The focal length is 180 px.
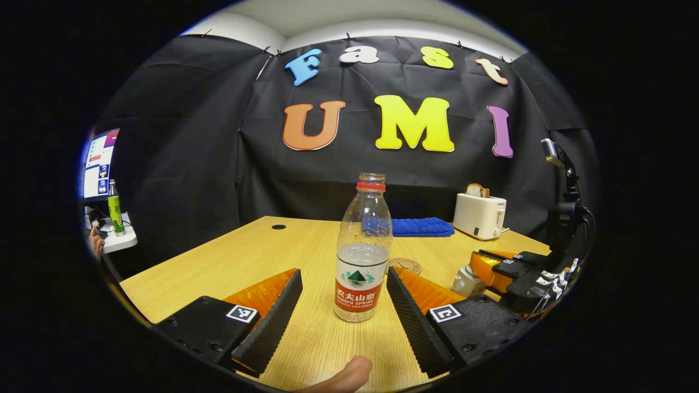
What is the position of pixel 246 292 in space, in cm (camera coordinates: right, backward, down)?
(-7.2, -8.9, 7.5)

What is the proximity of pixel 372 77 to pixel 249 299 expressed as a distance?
3.029 ft

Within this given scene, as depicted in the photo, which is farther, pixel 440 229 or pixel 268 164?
pixel 268 164

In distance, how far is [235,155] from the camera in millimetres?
644

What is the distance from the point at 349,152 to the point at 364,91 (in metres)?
0.351

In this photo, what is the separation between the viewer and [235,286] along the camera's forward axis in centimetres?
20.8

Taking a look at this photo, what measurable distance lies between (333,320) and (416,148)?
0.675 meters

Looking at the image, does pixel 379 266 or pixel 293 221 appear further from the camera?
pixel 293 221

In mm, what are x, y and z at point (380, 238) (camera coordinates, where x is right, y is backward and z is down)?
(30, -157, 43)

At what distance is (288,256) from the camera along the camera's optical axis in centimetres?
34.9

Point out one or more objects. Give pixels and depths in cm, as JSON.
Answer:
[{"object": "light wooden table", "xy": [240, 256], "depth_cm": 31.2}, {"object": "pale teapot", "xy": [467, 280], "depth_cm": 17.8}, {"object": "red label", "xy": [357, 297], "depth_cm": 16.2}]

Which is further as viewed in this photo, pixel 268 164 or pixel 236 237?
pixel 268 164

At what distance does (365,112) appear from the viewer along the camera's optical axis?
2.118ft

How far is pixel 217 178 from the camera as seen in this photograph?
576 mm

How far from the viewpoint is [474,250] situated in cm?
36.8

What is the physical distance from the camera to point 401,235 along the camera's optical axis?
51.6 cm

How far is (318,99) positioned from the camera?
674 mm

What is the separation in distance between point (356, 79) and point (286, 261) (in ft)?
2.861
